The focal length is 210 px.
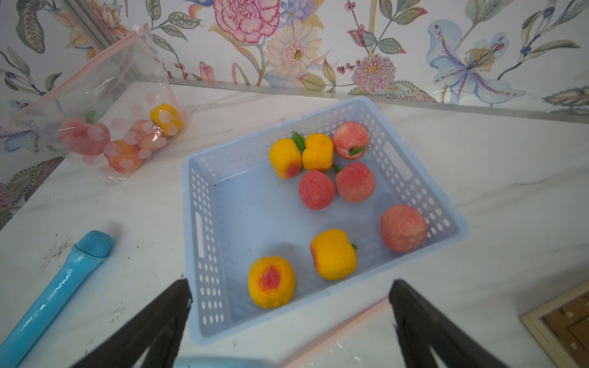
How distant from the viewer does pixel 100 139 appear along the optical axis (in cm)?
37.0

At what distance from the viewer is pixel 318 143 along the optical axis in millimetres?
352

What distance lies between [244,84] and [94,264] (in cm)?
48.2

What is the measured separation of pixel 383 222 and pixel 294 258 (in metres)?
0.144

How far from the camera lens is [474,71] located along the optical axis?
418 mm

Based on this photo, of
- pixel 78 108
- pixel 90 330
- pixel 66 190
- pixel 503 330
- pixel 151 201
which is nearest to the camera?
pixel 503 330

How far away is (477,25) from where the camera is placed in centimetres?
36.1

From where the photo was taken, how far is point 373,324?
10.69 inches

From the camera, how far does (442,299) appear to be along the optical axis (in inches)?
10.93

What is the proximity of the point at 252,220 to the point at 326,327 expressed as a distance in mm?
186

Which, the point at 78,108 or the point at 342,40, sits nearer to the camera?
the point at 78,108

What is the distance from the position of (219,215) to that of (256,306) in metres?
0.157

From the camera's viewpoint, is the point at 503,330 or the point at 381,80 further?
the point at 381,80

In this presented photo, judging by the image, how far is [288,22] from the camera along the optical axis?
423 mm

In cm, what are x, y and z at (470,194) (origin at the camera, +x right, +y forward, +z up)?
(30.5, 34.2, -2.8)

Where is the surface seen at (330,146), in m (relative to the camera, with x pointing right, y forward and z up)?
(0.072, 0.349, 0.047)

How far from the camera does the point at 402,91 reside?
47.9 cm

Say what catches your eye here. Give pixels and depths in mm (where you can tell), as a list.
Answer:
- pale blue basket (195, 242): 282 mm
- blue toy microphone (53, 292): 316 mm
- clear pink-zippered bag (351, 338)
